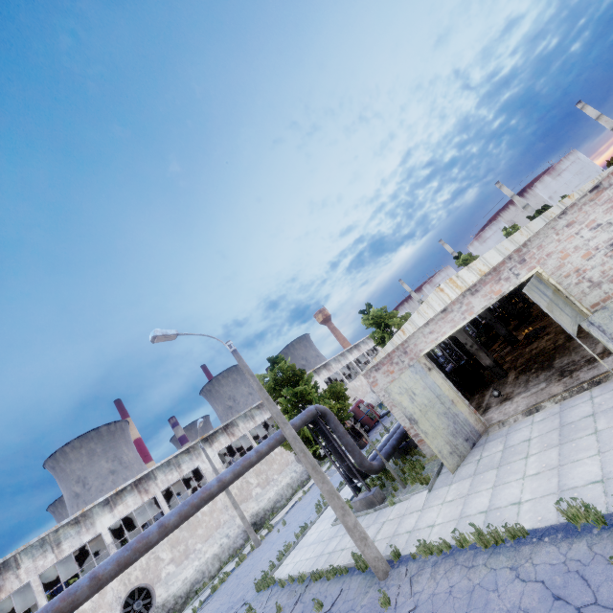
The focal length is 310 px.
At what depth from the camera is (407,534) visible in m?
10.3

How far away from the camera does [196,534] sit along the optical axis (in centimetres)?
2562

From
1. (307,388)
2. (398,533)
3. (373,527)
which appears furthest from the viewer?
(307,388)

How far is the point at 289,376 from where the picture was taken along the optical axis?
18.2m

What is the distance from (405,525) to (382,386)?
6047 millimetres

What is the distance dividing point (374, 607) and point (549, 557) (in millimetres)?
4890

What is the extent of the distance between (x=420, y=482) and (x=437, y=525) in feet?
10.8

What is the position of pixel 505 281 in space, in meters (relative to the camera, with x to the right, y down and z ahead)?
(7.34, -0.94, 11.31)

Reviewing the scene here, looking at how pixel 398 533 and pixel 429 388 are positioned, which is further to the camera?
pixel 429 388

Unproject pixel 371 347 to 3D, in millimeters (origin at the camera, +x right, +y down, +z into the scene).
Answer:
(11582, 7292, 54906)

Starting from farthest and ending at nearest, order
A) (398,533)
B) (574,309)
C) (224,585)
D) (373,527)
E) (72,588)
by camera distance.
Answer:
(224,585)
(373,527)
(398,533)
(574,309)
(72,588)

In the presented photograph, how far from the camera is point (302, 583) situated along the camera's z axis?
1265 centimetres

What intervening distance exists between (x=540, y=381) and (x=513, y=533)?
8.48 meters

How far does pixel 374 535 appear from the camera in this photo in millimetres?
11750

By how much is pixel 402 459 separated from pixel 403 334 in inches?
306

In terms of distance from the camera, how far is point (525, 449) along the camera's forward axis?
32.2 ft

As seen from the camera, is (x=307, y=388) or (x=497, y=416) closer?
(x=497, y=416)

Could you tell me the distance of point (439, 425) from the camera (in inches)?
486

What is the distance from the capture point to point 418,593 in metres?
7.65

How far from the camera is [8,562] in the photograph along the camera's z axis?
1988 centimetres

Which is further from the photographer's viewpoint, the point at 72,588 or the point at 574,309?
the point at 574,309

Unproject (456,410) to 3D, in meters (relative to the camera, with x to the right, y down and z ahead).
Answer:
(6.30, 4.37, 12.89)

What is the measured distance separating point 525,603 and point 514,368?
46.5ft
